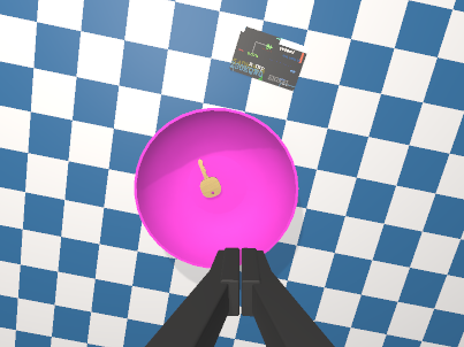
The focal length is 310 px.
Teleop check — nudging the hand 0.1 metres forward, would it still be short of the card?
yep

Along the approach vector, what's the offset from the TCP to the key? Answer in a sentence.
The approach-axis offset between the TCP and the key is 0.261 metres.

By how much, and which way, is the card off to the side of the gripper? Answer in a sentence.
Relative to the jaws, the side-to-side position of the card is 0.033 metres to the right.

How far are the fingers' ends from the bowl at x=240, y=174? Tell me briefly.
Straight-line range from the fingertips to the bowl: 0.266 metres.

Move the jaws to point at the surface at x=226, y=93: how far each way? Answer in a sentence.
The lateral and vertical move bringing the gripper in line with the surface at x=226, y=93 is 0.019 metres to the left and 0.111 metres up.

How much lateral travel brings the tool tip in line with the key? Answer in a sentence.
Centering the tool tip on the key calls for a sideways translation of 0.042 metres to the left.

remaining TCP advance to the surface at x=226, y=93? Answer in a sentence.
To be level with the surface at x=226, y=93, the gripper must still advance 0.269 metres.

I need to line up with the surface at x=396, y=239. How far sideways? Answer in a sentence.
To be in line with the surface at x=396, y=239, the fingertips should slide 0.217 metres to the right.

